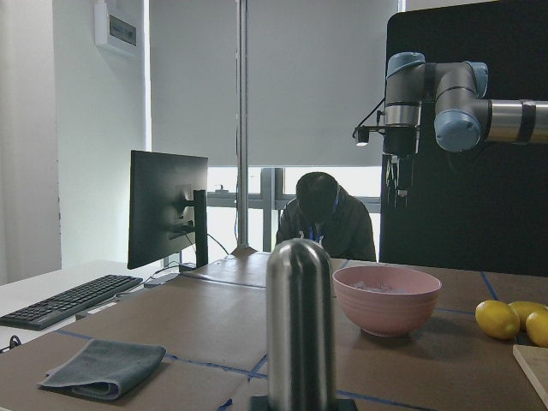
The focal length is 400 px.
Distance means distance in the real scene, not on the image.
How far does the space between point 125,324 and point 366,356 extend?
0.45 meters

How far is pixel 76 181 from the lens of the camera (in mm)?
2363

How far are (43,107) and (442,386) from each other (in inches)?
94.12

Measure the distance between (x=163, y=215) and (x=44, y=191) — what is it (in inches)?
56.92

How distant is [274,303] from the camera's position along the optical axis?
0.425 feet

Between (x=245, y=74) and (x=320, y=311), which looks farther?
(x=245, y=74)

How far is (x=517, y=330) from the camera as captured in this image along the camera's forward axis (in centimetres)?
69.9

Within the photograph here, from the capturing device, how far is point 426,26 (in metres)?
2.15

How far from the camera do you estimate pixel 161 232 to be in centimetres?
119.9

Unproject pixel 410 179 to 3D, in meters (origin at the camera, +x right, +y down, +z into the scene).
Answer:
(0.288, -0.060, 0.842)

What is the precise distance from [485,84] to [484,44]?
1.55 meters

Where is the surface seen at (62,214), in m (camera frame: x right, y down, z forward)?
(-1.211, 0.038, 2.279)

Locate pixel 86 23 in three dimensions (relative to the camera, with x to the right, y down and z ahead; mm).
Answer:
(-1123, -1100, 2367)

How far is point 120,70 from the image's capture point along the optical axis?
2674 millimetres

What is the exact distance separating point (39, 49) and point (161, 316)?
2045 millimetres

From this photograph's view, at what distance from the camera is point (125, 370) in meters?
0.56

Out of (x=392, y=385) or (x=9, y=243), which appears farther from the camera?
(x=9, y=243)

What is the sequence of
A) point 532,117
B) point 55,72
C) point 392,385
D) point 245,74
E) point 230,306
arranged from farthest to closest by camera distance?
point 55,72, point 245,74, point 230,306, point 532,117, point 392,385

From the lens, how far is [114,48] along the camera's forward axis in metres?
2.54

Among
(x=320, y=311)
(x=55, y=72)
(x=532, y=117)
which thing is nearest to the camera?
(x=320, y=311)

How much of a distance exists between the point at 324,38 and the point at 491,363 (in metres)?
2.27

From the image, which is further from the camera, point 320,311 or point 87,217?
point 87,217

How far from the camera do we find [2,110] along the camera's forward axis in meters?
2.30
